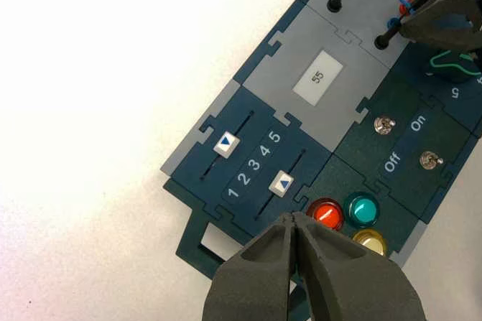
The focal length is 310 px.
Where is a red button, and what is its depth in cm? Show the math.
Location: (325, 209)
Endpoints: (313, 203), (343, 221)
Span in the image = √((343 - 313)² + (221 - 203)²) = 35 px
Physical span ≈ 2.9 cm
Depth = focal length · physical span / span in the image = 310 · 2.9 / 35 = 25.7 cm
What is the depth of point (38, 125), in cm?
32.7
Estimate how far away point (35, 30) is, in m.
0.335
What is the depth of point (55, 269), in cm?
31.8
